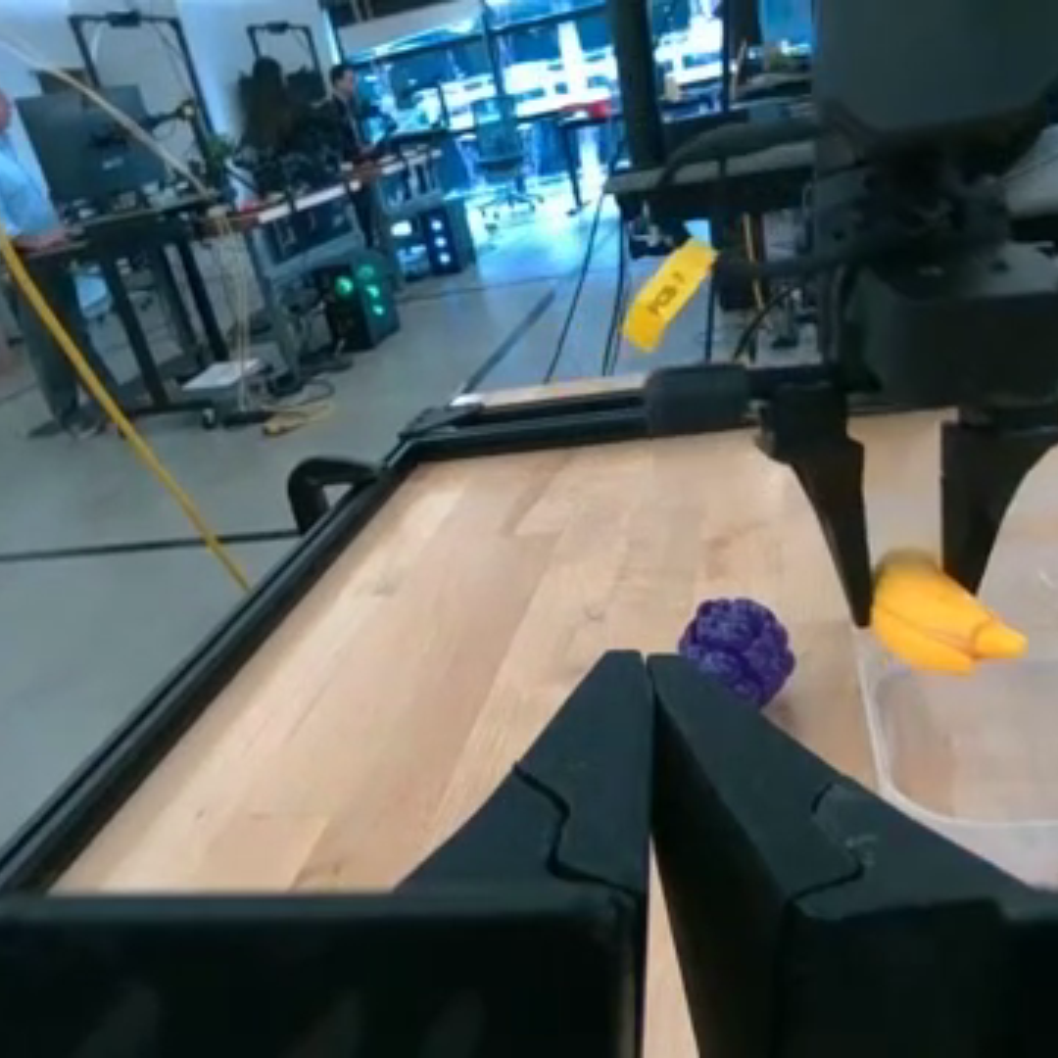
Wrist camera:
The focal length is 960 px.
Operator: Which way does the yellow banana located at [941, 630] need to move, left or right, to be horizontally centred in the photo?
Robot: Left
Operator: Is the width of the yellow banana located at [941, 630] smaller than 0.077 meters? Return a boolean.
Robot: True
